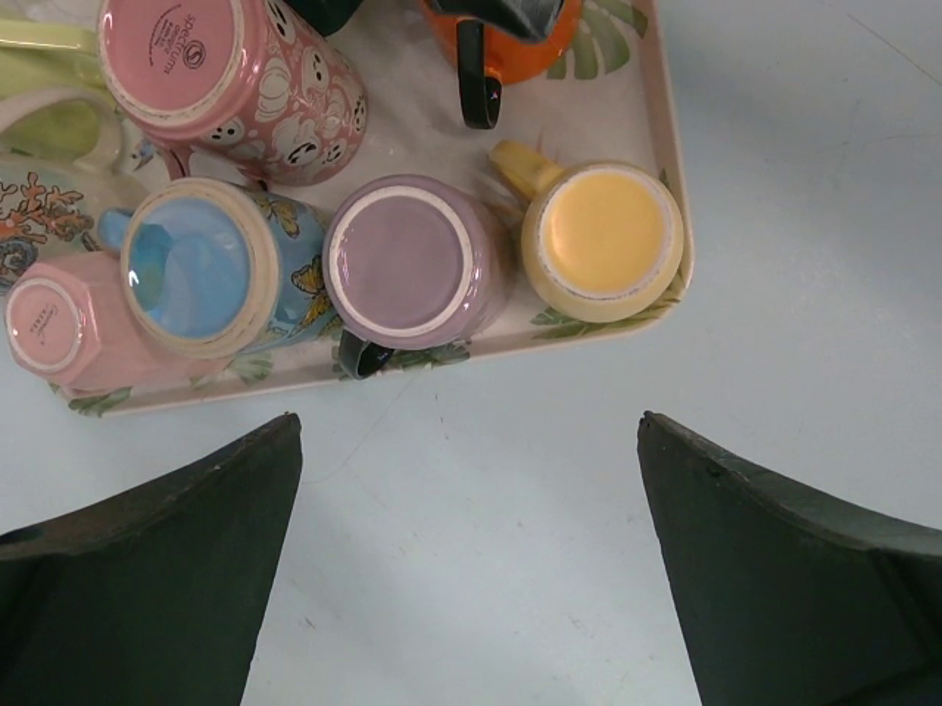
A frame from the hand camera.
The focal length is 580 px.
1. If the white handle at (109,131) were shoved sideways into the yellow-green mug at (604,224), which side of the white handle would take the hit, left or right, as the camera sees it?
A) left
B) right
B
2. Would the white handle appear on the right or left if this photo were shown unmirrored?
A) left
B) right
A
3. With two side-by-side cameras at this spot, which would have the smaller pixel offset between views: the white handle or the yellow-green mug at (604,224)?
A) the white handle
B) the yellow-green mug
A
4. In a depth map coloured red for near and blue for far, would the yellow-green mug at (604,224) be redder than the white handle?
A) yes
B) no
A
